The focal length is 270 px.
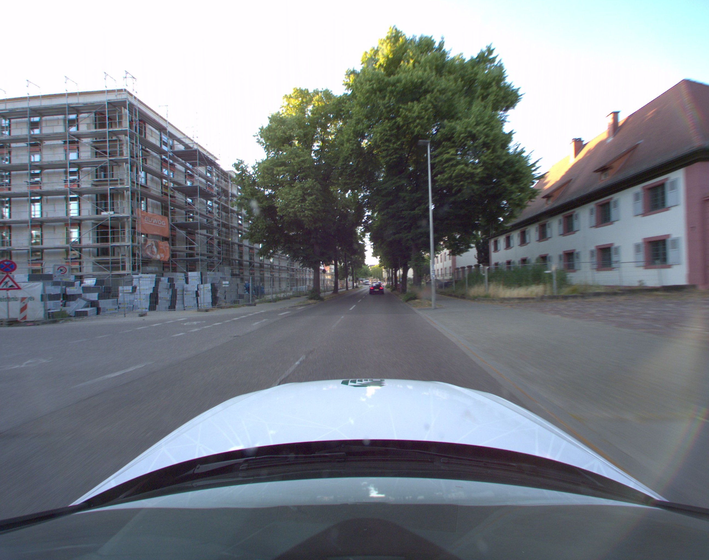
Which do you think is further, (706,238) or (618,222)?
(618,222)

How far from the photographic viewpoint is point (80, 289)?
15.0 metres

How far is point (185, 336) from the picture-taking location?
8.45m

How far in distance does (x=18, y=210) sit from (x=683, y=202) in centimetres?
4313

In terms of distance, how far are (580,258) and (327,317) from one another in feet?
65.3

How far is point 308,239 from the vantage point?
24280mm

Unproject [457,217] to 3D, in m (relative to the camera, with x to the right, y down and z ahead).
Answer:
(6.55, -3.99, 17.69)

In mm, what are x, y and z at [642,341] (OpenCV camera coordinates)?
(5764, 1262, 5394)

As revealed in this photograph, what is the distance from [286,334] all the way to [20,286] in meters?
14.1

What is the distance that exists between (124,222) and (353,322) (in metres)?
21.0

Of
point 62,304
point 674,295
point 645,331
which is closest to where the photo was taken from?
point 645,331

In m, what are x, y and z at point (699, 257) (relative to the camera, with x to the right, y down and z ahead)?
(15.98, -0.96, 12.48)

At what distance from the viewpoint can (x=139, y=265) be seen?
19215mm

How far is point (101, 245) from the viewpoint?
1884 cm

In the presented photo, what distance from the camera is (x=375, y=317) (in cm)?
1097

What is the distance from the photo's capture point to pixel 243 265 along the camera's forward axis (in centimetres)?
3691

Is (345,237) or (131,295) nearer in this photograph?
(131,295)

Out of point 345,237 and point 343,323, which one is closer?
point 343,323

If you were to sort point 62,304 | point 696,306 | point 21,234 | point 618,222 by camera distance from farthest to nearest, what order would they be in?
point 21,234, point 618,222, point 62,304, point 696,306

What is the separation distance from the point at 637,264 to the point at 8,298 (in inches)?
1282

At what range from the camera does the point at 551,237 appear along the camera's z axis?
23.0 meters

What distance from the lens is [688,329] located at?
5977 mm

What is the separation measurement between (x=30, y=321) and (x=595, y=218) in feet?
109
